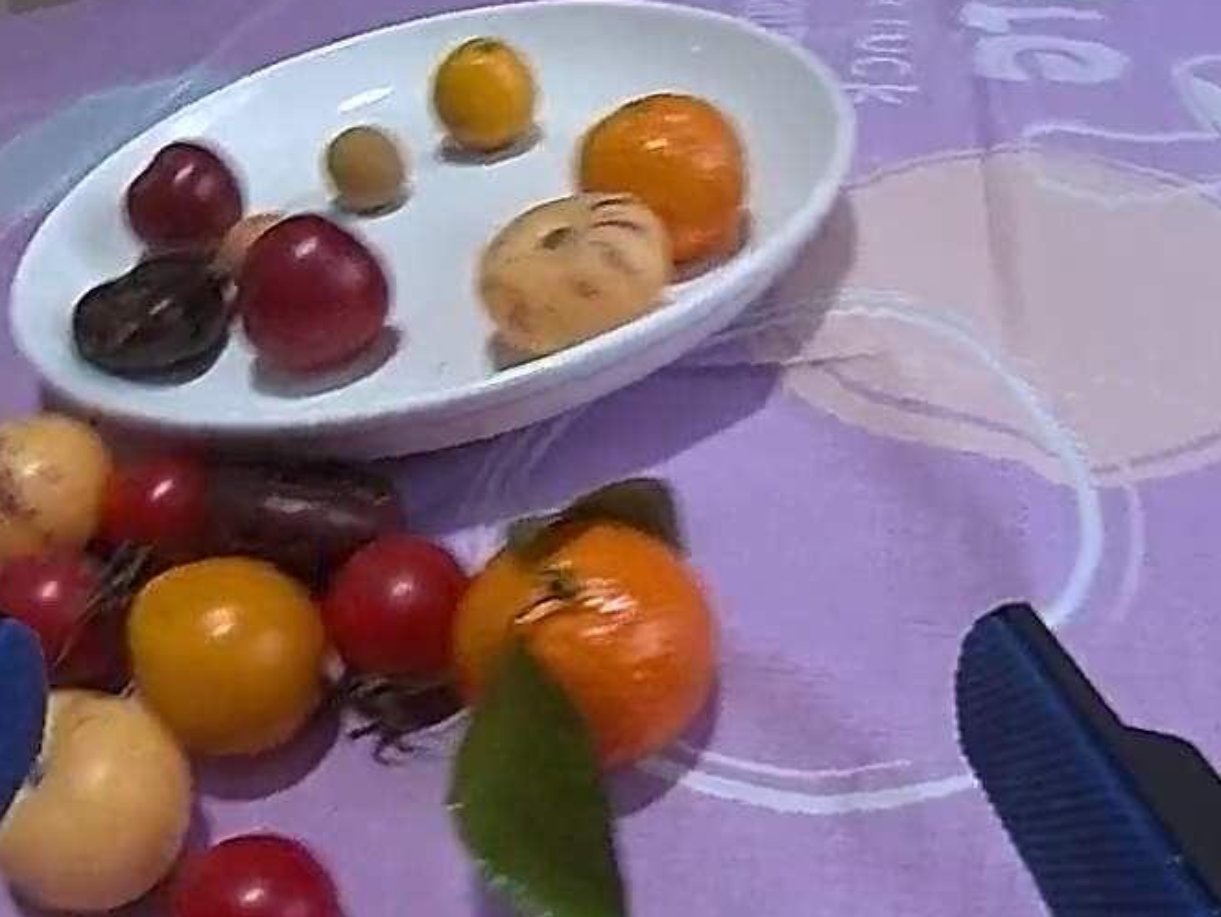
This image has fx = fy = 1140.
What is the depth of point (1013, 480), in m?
0.229
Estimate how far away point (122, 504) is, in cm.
24.5
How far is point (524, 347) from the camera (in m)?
0.270
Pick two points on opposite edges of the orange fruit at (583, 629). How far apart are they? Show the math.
Physical size ≈ 4.5 cm
Opposite edges: (474, 580), (710, 687)
Size in the image = √((710 - 474)² + (687 - 580)²) = 259 px
